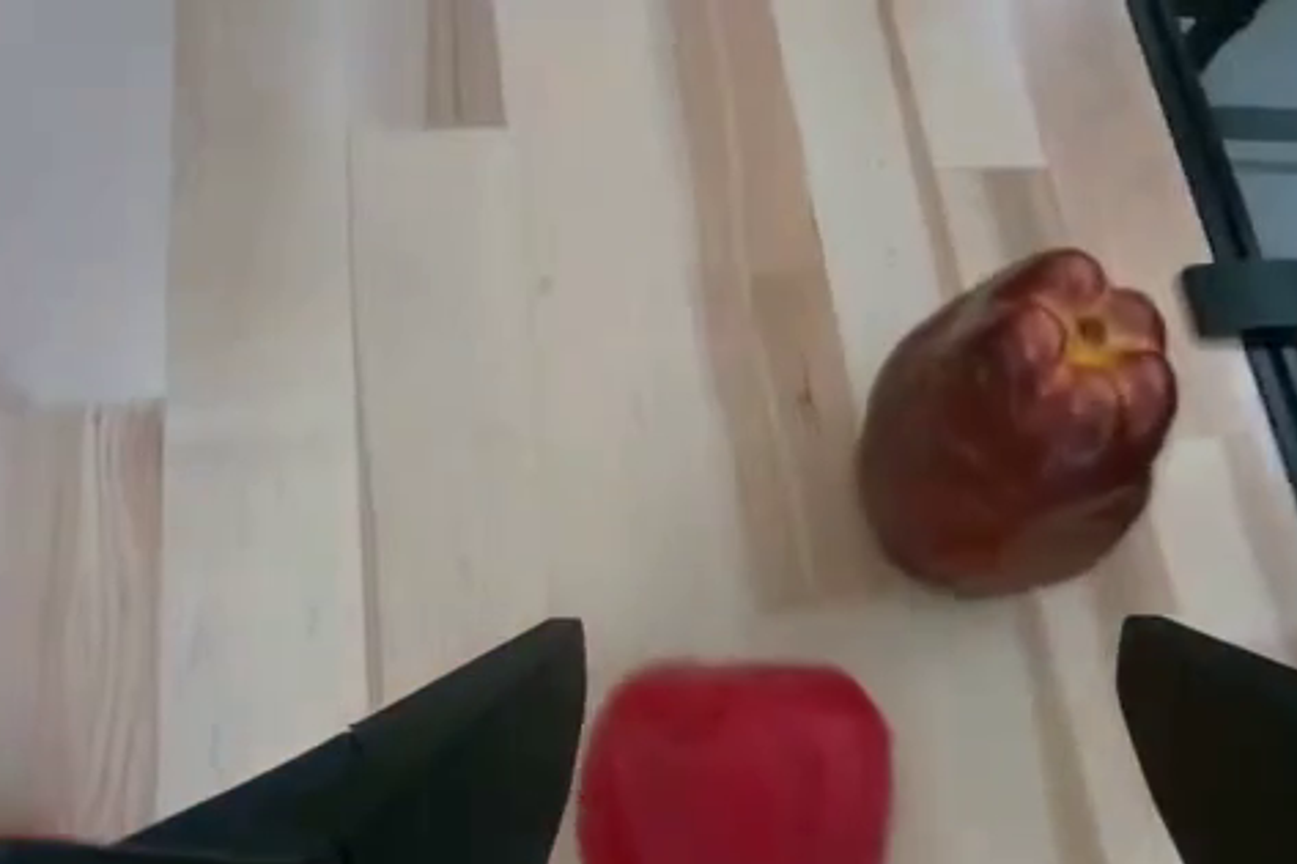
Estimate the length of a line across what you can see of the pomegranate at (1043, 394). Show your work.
True span ≈ 8.4 cm
Opposite edges: (910, 573), (1124, 288)
Span in pixels = √((1124 - 910)² + (573 - 288)²) = 356 px
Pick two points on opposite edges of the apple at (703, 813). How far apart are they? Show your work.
True span ≈ 6.2 cm
Opposite edges: (580, 811), (889, 817)
Span in pixels = √((889 - 580)² + (817 - 811)²) = 309 px
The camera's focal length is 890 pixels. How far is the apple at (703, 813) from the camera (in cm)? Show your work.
Distance from the camera = focal length · true span / span in pixels = 890 · 6.2 / 309 = 17.9 cm
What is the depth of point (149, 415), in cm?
21.6
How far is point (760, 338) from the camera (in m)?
0.259
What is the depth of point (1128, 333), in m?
0.188
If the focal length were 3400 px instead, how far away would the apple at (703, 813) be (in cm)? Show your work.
Distance from the camera = focal length · true span / span in pixels = 3400 · 6.2 / 309 = 68.2 cm
